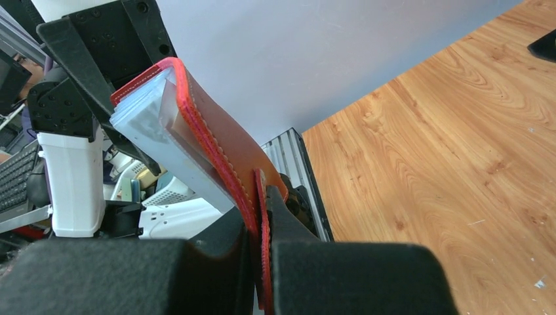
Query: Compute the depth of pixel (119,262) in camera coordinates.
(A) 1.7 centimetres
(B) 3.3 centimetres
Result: (B) 3.3 centimetres
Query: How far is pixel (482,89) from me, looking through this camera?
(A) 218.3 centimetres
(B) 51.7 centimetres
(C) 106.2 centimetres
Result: (B) 51.7 centimetres
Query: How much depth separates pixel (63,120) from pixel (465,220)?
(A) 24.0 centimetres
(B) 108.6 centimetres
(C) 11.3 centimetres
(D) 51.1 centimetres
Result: (C) 11.3 centimetres
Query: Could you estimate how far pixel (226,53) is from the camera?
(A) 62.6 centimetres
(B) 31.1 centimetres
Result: (A) 62.6 centimetres
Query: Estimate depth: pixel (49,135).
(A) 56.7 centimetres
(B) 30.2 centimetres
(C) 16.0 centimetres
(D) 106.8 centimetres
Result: (B) 30.2 centimetres
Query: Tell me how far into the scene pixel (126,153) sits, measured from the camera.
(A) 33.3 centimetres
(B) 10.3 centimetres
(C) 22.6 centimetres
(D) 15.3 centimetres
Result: (C) 22.6 centimetres
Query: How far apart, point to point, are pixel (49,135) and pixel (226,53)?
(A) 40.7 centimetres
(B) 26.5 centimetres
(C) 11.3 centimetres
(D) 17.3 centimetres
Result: (A) 40.7 centimetres
